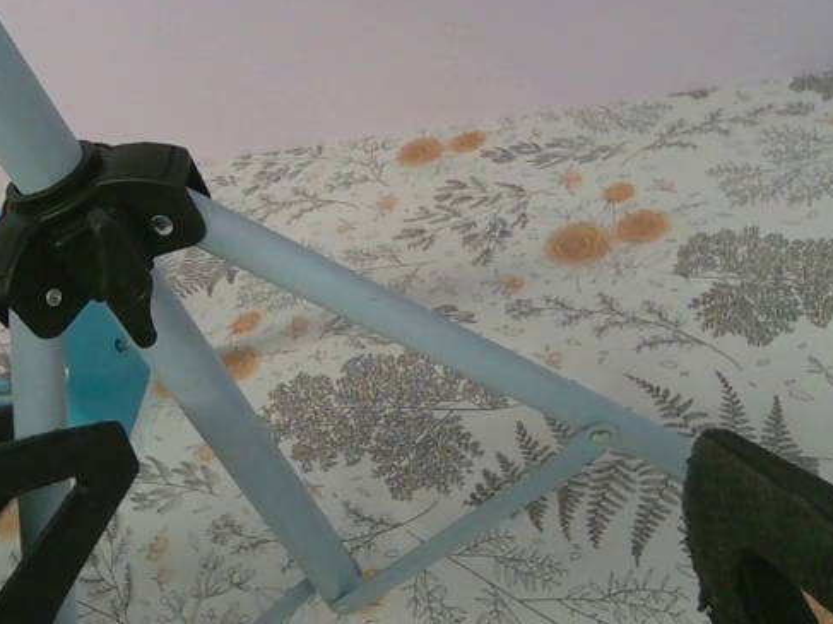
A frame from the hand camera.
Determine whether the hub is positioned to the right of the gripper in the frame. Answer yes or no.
no

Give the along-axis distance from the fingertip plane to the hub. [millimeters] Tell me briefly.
Along the tool axis, the hub sits beyond the tool tip by 89 mm.

